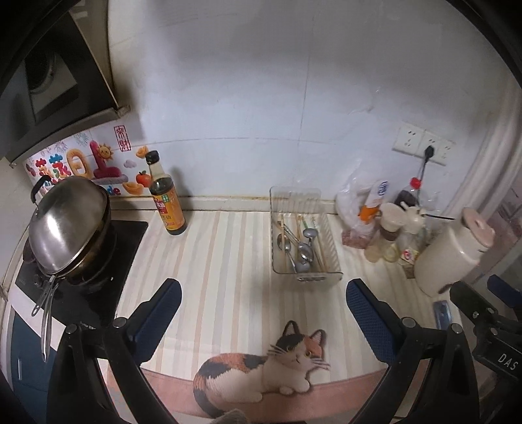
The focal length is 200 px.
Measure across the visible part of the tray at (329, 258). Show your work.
Physical span ≈ 17.5 cm
Edge pixels: (270, 236), (332, 235)
Span in the image = sqrt((332 - 270)^2 + (236 - 235)^2) = 62 px
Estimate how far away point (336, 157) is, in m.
0.478
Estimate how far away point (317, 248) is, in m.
0.525
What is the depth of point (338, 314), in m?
0.403
